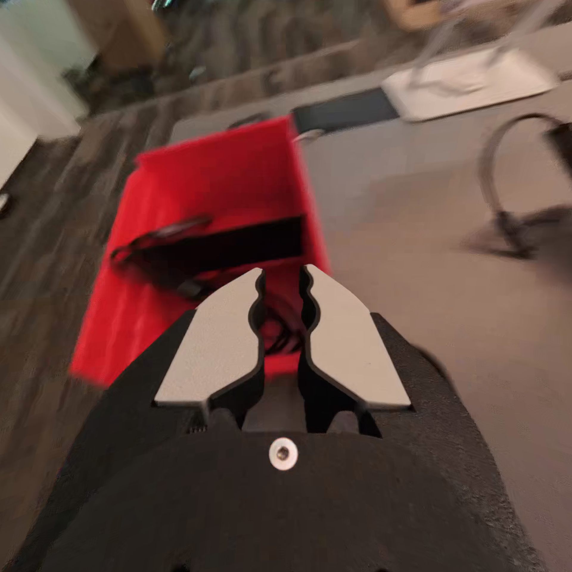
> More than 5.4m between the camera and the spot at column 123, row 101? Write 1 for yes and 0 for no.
0
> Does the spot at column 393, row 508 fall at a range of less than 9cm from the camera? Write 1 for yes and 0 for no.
1
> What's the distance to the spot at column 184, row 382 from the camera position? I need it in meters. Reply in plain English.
The estimated depth of the spot at column 184, row 382 from the camera is 0.067m.
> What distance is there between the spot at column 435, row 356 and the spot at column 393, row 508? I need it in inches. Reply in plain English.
In the real scene, the spot at column 435, row 356 and the spot at column 393, row 508 are separated by 9.4in, point to point.
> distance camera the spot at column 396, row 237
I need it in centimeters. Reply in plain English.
The spot at column 396, row 237 lies at roughly 30.9cm from the camera.
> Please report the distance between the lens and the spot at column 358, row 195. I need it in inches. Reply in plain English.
In this image, the depth of the spot at column 358, row 195 is roughly 13.9in.
